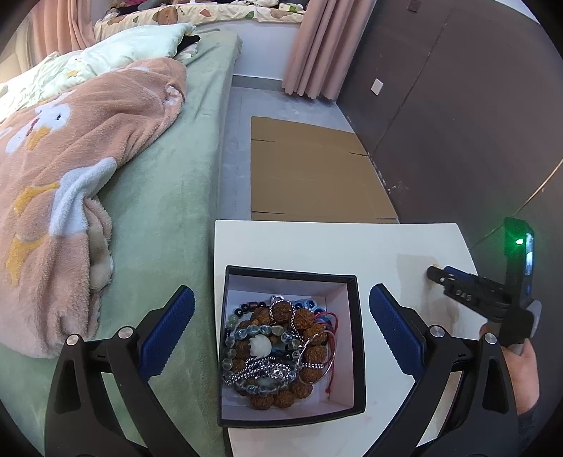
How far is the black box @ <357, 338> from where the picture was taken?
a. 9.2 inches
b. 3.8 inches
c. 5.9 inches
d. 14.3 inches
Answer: c.
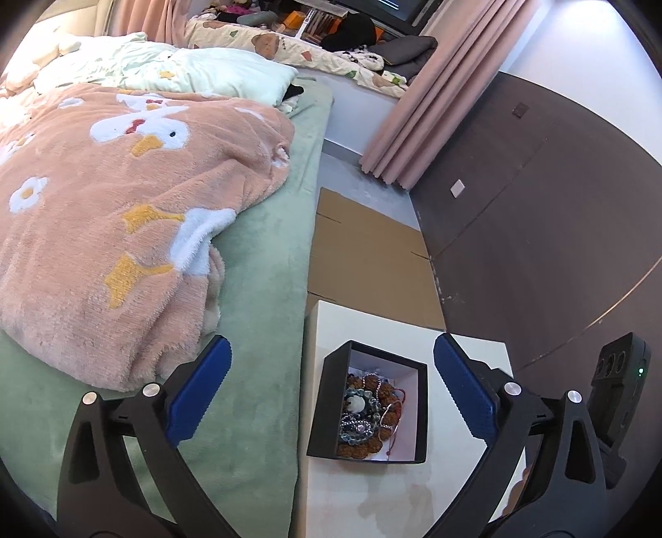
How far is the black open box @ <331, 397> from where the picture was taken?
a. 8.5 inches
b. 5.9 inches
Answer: a.
